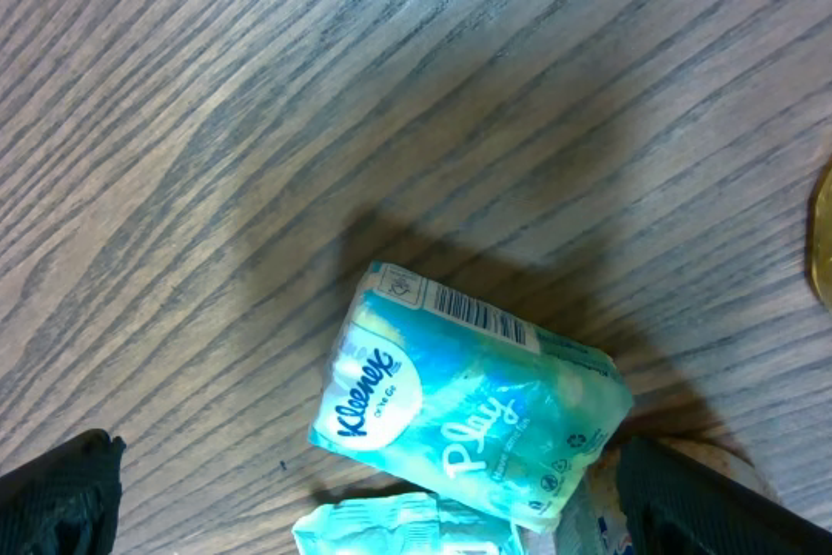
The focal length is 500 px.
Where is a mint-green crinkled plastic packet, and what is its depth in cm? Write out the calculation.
Position in the image: (472, 403)
Edges: (337, 347), (597, 456)
Size in the image = sqrt((597 - 337)**2 + (456 - 347)**2) = 282 px
Real size ~ 7.3 cm
Distance = focal length * real size / size in the image = 500 * 7.3 / 282 = 12.9 cm
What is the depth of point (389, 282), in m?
0.130
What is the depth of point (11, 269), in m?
0.168
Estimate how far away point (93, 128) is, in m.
0.144
